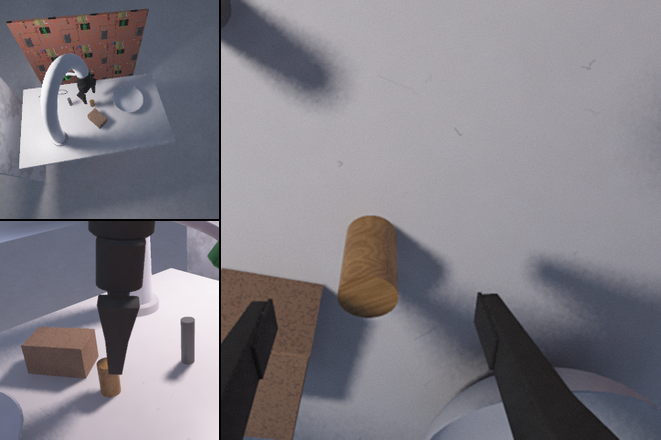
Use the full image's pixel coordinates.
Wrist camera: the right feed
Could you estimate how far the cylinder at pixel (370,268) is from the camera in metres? 0.182 m
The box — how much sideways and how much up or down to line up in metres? left 0.049 m, down 0.049 m
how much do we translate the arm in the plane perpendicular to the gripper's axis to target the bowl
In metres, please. right 0.190 m, down 0.182 m
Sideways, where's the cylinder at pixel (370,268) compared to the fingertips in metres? left 0.003 m
